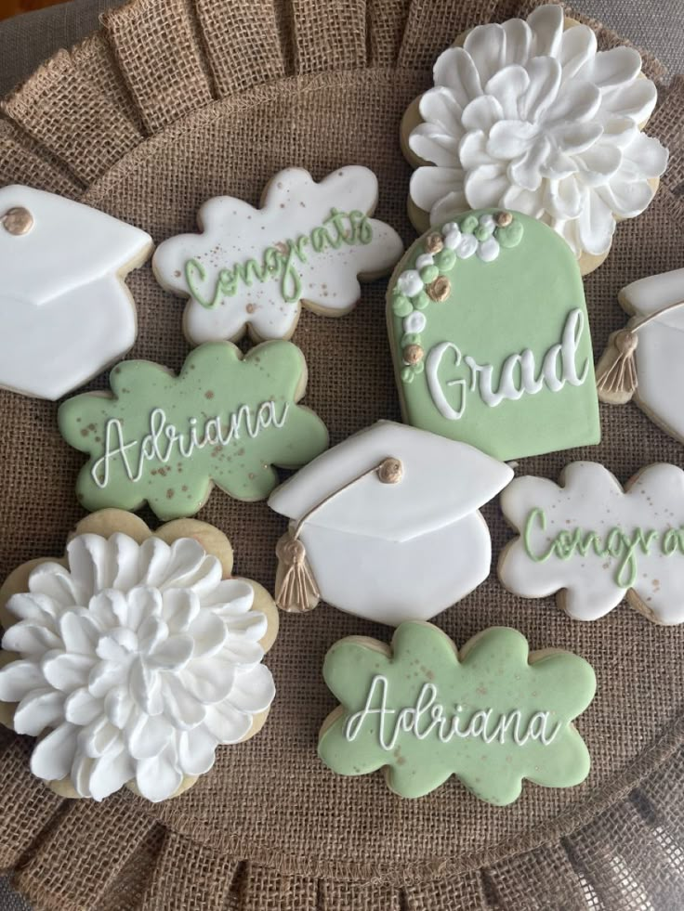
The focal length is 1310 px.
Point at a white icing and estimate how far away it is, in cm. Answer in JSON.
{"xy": [538, 129], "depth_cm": 45.2}
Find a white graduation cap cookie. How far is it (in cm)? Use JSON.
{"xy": [388, 525], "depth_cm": 45.3}
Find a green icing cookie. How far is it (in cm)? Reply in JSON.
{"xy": [455, 712], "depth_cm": 45.3}
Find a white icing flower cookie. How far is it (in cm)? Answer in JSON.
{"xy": [279, 256], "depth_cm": 46.2}
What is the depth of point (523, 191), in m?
0.458
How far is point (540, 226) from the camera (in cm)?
45.1
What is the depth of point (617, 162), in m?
0.450
